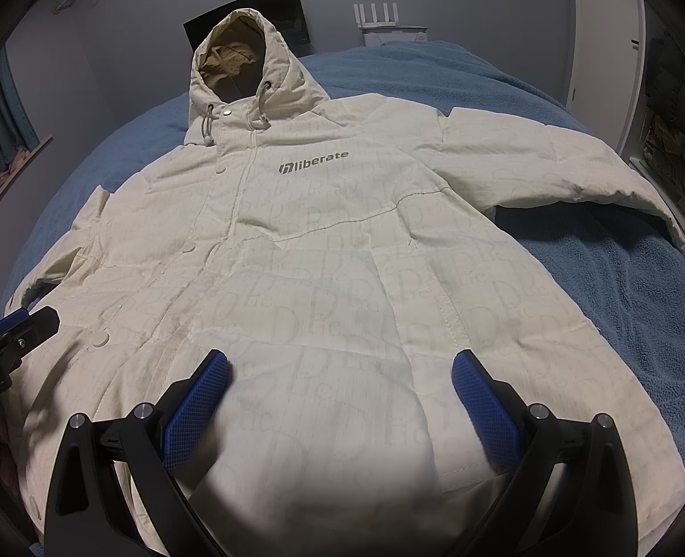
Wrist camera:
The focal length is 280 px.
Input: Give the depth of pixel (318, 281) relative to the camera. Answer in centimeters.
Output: 15.3 cm
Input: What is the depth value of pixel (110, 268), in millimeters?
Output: 245 mm
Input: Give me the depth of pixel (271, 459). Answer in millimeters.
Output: 77 mm
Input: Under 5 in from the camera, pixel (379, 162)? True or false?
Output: False
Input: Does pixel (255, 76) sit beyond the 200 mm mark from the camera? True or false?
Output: True
